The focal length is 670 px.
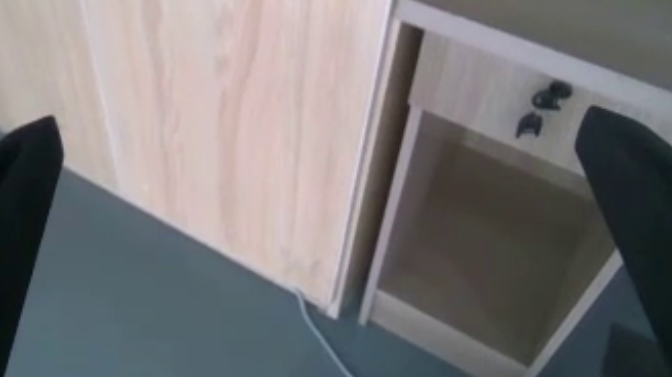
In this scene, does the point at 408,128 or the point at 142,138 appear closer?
the point at 408,128

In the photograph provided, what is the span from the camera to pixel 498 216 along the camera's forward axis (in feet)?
3.982

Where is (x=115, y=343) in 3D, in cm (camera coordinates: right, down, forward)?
(-37.0, 26.1, 110.5)

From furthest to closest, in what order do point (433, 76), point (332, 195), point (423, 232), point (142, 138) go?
point (423, 232), point (142, 138), point (332, 195), point (433, 76)

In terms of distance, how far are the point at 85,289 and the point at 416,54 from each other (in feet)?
2.373

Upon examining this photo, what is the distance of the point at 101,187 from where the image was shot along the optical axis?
50.00 inches

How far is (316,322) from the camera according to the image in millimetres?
1177

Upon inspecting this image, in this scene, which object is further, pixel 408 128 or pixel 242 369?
pixel 242 369

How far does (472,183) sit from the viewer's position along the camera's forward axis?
1.246 m

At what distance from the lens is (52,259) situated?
3.815 feet

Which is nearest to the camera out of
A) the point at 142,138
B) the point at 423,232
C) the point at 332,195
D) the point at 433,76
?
the point at 433,76

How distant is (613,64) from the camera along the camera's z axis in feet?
2.131

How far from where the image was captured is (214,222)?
3.656ft

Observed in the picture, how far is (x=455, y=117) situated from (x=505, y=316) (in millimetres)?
460

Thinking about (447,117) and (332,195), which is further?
(332,195)

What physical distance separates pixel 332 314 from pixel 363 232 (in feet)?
0.707

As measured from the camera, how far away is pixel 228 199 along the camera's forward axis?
1053 millimetres

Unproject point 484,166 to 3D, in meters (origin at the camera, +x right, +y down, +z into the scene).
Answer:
(0.266, -0.039, 1.269)

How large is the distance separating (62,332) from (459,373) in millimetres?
667

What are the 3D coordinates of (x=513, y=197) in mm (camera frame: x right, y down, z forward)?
(308, 17, 1240)

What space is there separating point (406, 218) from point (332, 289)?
0.166 m

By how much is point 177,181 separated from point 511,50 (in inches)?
23.87

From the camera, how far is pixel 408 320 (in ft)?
3.705
